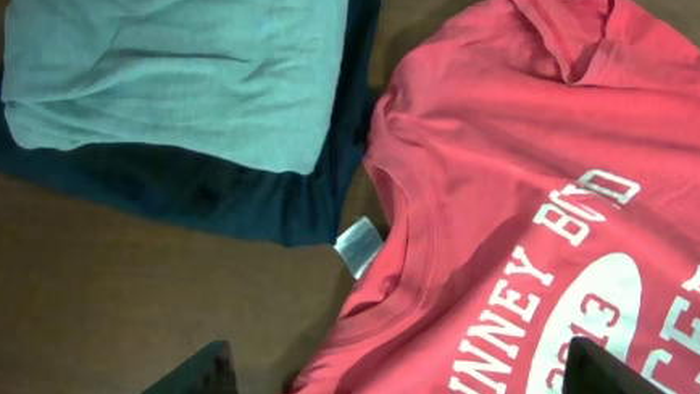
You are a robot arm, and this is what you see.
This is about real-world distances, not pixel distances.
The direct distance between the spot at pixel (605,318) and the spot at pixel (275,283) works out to 24.6 cm.
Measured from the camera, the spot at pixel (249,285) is 41.0 cm away.
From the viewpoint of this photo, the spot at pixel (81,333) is 42.5 cm away.
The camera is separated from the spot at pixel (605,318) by 36.5 cm.
